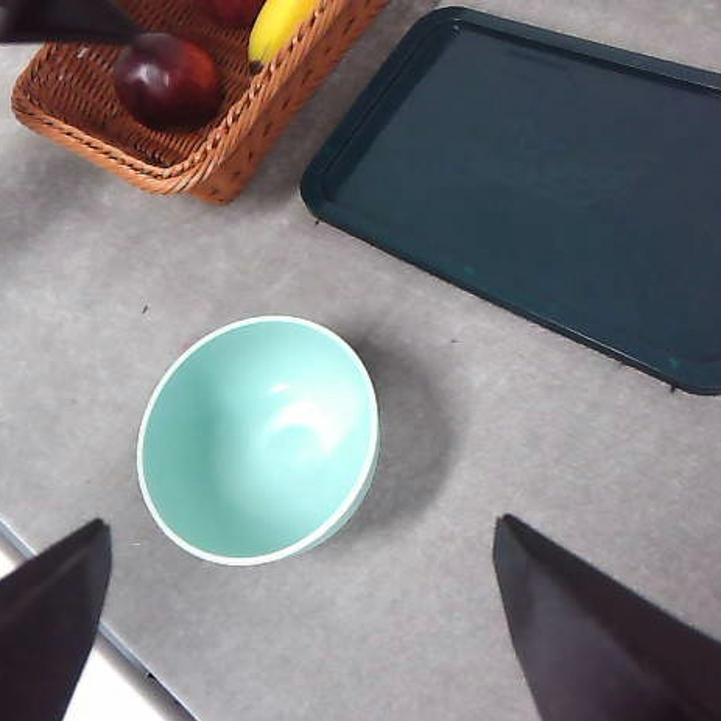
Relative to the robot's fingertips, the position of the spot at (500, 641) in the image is lower.
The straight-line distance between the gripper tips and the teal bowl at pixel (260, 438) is 25.8cm.
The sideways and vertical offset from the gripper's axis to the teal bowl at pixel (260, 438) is 2.3cm left and 9.9cm down.
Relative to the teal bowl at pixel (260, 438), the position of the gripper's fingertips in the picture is lower.
